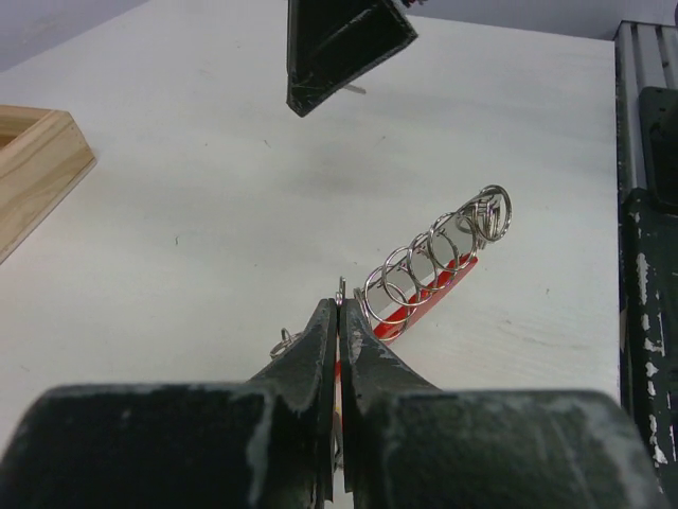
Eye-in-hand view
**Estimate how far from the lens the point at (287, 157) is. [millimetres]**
About 378 mm.

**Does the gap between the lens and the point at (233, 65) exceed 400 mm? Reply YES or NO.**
YES.

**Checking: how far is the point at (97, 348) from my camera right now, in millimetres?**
About 252 mm.

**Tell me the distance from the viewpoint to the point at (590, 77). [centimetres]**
About 47.0 cm.

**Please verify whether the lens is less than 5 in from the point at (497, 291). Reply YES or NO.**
NO.

